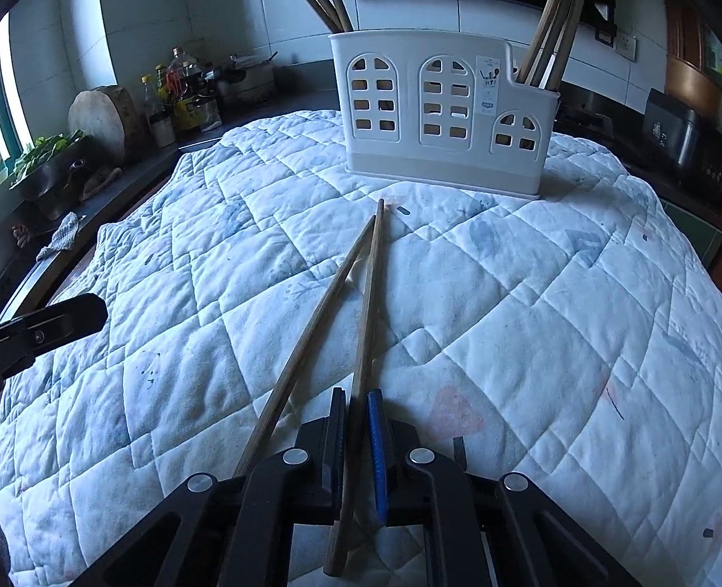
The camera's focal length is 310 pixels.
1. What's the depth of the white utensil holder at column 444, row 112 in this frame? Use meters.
It's 0.217 m away.
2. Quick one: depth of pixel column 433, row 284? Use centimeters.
Depth: 17.5 cm.
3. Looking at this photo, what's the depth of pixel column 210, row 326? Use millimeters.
That's 165 mm.
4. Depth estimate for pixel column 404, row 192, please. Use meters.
The camera is 0.254 m from pixel column 404, row 192.
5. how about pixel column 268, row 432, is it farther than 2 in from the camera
yes
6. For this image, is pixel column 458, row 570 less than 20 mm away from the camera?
no
